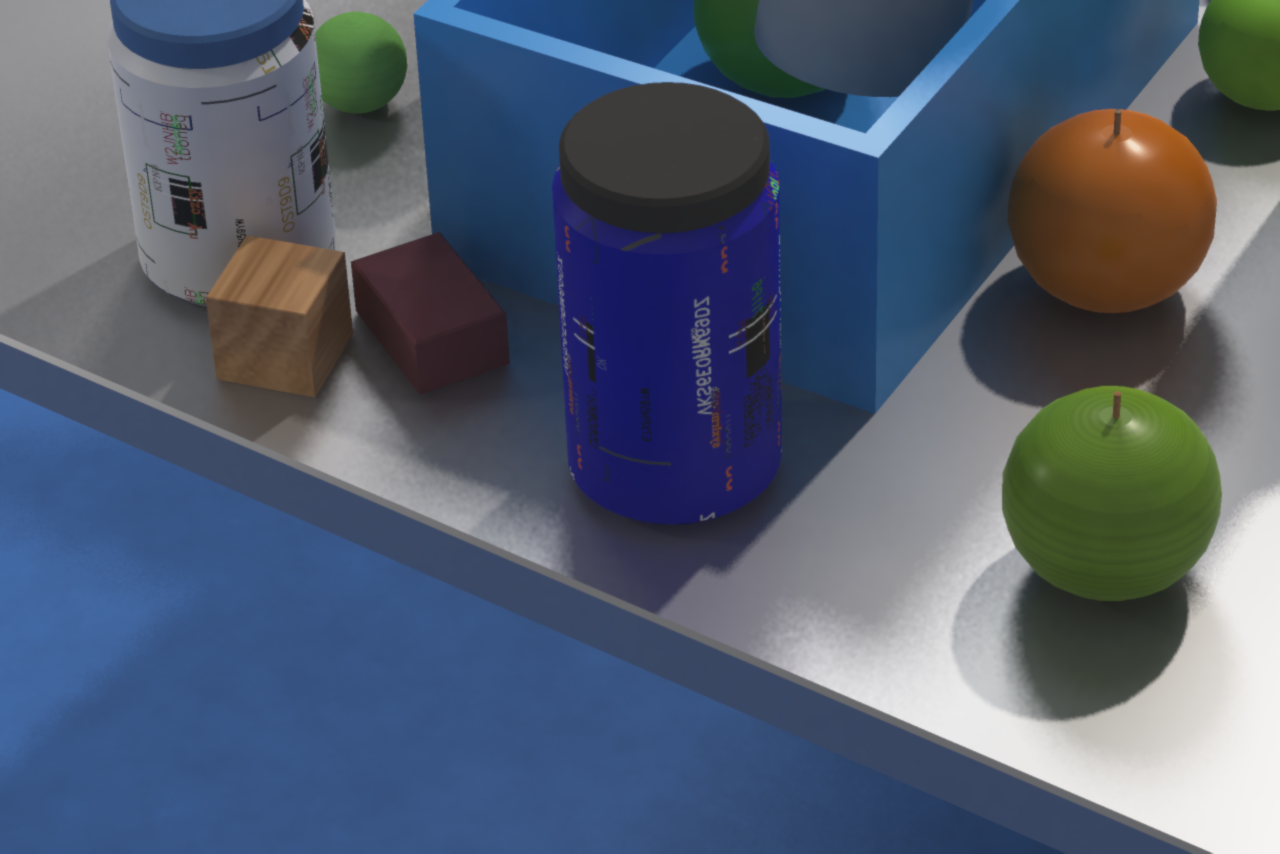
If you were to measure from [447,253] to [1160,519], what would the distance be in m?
0.323

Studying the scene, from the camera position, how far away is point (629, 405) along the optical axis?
1.337 m

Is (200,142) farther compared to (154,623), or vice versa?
(154,623)

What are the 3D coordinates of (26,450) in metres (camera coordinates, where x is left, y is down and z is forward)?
(0.441, 0.017, 2.686)

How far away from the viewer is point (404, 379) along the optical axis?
4.752 feet

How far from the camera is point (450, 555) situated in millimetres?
1388

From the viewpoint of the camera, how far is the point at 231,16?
1.411m

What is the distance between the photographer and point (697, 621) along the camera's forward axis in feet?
4.389

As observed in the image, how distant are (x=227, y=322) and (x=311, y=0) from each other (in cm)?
26.9

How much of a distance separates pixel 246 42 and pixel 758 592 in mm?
286

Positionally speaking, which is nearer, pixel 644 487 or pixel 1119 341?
pixel 644 487

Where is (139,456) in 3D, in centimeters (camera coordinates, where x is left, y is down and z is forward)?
(35.8, 2.1, 267.7)

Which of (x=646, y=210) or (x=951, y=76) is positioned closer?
(x=646, y=210)

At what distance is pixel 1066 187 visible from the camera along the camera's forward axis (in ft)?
4.667

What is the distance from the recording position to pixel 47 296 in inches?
58.89

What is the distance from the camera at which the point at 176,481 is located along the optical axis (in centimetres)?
265.5

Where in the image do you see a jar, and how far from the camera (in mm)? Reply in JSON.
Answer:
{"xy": [669, 302], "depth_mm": 1304}

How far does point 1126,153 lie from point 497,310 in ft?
0.812
